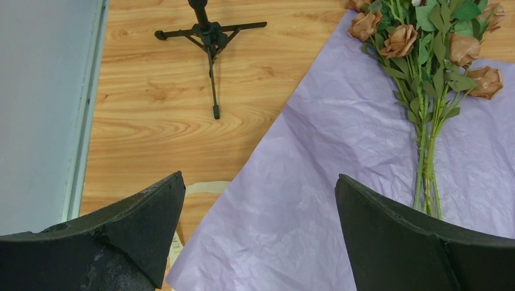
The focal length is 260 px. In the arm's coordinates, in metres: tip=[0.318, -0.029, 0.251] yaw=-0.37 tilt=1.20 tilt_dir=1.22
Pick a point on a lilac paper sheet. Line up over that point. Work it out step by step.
Lilac paper sheet: at (265, 245)
Where the gripper would land: (267, 206)
Error right in the image ≈ -0.002 m
Error up in the image ≈ -0.045 m
Image right, in the arm's axes = (cos(yaw), sin(yaw)) = (cos(-0.37), sin(-0.37)) = (0.932, -0.362)
Image up, in the arm's axes = (-sin(yaw), cos(yaw)) = (0.362, 0.932)
Move = error right * image right + error up * image up = -0.002 * (0.932, -0.362) + (-0.045) * (0.362, 0.932) = (-0.018, -0.041) m
Target = tip + move = (0.318, -0.029) + (-0.018, -0.041) = (0.300, -0.070) m
Distance to move = sqrt((-0.018)^2 + (-0.041)^2) = 0.045 m
Lined up to begin with (within 0.02 m)? 0.045 >= 0.02, so no
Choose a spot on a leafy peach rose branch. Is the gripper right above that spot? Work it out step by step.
Leafy peach rose branch: at (421, 37)
Where the gripper would land: (267, 206)
Error right in the image ≈ 0.218 m
Error up in the image ≈ 0.235 m
Image right, in the arm's axes = (cos(yaw), sin(yaw)) = (cos(-0.37), sin(-0.37)) = (0.932, -0.362)
Image up, in the arm's axes = (-sin(yaw), cos(yaw)) = (0.362, 0.932)
Move = error right * image right + error up * image up = 0.218 * (0.932, -0.362) + 0.235 * (0.362, 0.932) = (0.288, 0.140) m
Target = tip + move = (0.318, -0.029) + (0.288, 0.140) = (0.606, 0.111) m
Distance to move = sqrt(0.288^2 + 0.140^2) = 0.320 m
Lined up (within 0.02 m)? 0.320 >= 0.02, so no
